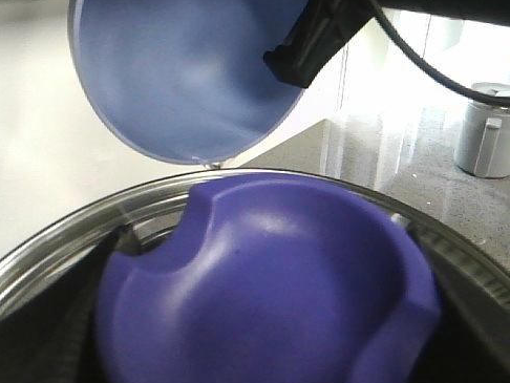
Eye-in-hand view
Query: whats the distance to the blue bowl at (285, 284) from the gripper fingers
(Unit: mm) Roughly is fine. Number only.
Result: 19
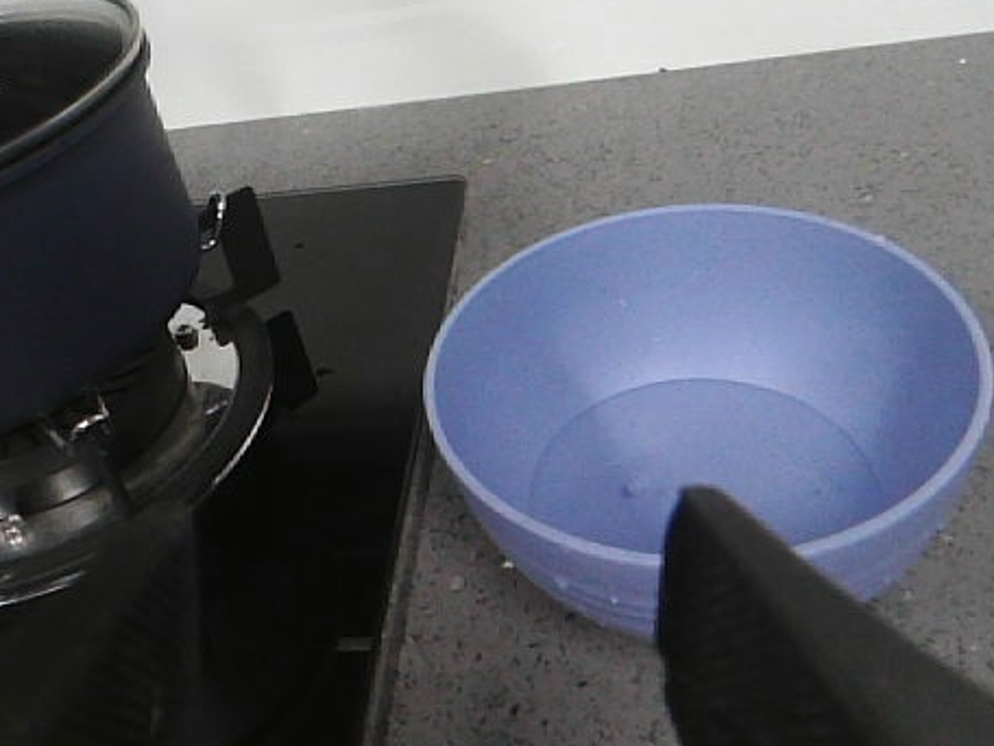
Query: whats the distance to the light blue bowl at (770, 356) from the gripper fingers
(Unit: mm) Roughly is fine. Number only.
Result: 276
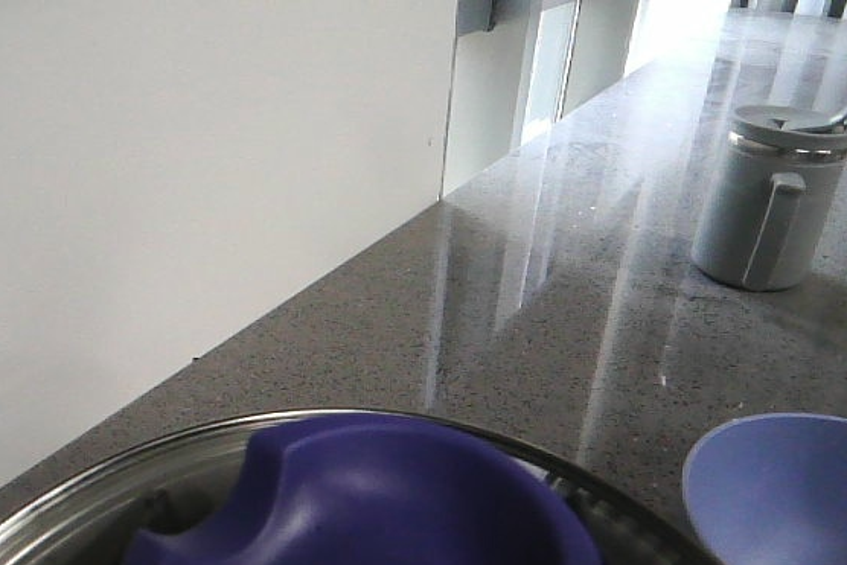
Query: whats the distance to the light blue bowl at (765, 478) from the gripper fingers
(Unit: mm) Roughly is fine. Number only.
Result: 317
